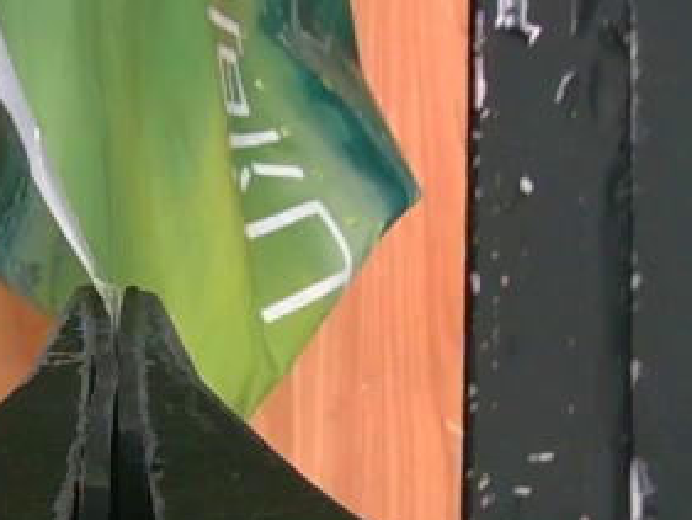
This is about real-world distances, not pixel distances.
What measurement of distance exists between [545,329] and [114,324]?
1.100 feet

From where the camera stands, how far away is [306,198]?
0.268 m

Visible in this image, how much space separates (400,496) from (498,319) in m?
0.080

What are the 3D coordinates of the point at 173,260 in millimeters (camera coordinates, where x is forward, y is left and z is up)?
(176, 29, 0)

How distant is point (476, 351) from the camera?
1.447 feet

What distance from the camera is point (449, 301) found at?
1.450 feet

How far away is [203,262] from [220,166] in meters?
0.017

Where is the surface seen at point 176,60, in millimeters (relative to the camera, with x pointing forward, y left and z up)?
(179, 29, 34)

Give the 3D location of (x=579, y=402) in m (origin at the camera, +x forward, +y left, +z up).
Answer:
(0.445, -0.087, -0.055)

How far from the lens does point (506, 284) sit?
1.456 ft

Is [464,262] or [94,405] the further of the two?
[464,262]

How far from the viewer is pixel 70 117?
12.8 centimetres

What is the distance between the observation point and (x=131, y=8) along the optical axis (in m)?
0.163

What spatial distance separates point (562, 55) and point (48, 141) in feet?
1.166

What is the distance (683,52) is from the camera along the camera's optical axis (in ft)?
1.504

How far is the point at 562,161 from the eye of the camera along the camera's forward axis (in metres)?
0.450

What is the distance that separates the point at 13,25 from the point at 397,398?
326 mm

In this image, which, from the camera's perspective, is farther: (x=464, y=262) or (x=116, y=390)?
(x=464, y=262)

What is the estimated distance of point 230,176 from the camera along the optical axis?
0.193 metres

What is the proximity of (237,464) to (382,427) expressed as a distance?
1.151 ft
